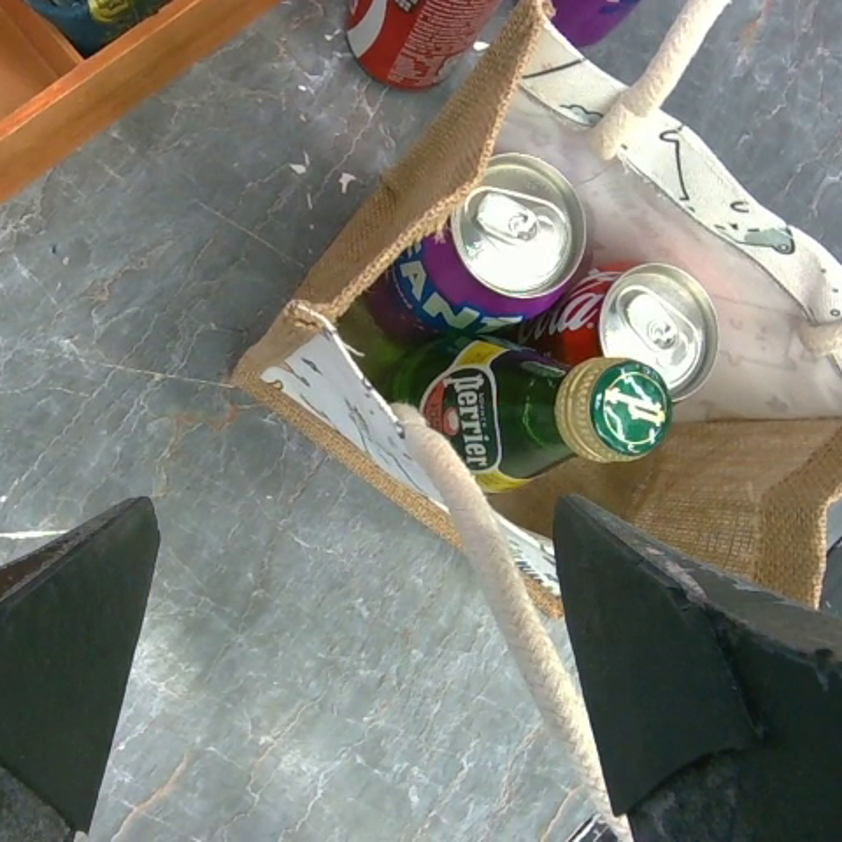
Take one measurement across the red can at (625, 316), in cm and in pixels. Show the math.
Physical size ~ 6.3 cm
Opposite edges: (566, 296), (717, 348)
Size in the image = sqrt((717 - 566)**2 + (348 - 296)**2) = 160 px
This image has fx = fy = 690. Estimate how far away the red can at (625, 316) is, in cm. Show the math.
Distance from the camera = focal length * physical size / size in the image = 690 * 6.3 / 160 = 27.2 cm
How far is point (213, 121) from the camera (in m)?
0.34
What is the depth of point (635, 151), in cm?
23.3
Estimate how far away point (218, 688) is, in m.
0.33
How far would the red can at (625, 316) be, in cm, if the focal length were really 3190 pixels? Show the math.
Distance from the camera = focal length * physical size / size in the image = 3190 * 6.3 / 160 = 125.6 cm
